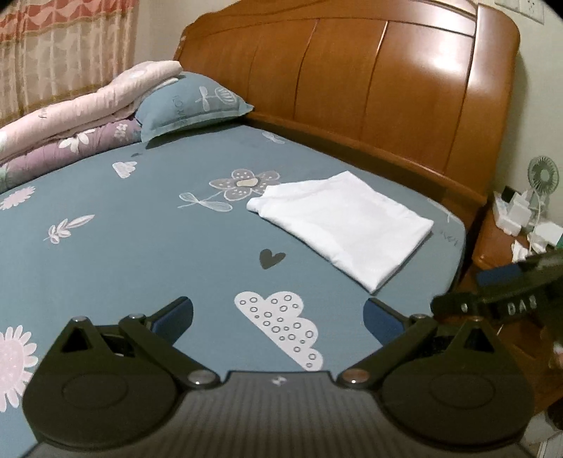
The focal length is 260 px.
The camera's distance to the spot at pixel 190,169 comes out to 63.9 centimetres.
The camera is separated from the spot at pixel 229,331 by 28.6 centimetres.
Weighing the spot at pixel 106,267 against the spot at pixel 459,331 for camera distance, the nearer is the spot at pixel 459,331.
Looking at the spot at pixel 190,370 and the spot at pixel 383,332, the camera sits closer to the spot at pixel 190,370.
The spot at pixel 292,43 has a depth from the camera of 77.4 centimetres.
